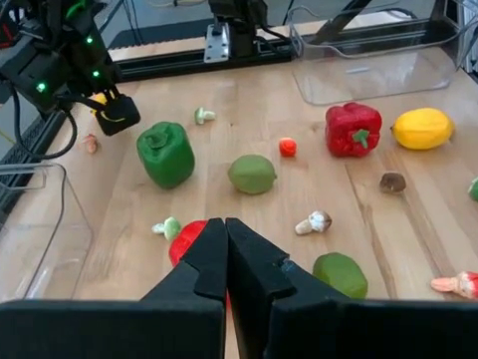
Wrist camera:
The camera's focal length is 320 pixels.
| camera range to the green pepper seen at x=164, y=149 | 42cm |
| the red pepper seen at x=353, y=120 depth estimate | 41cm |
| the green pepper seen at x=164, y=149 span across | 7cm |
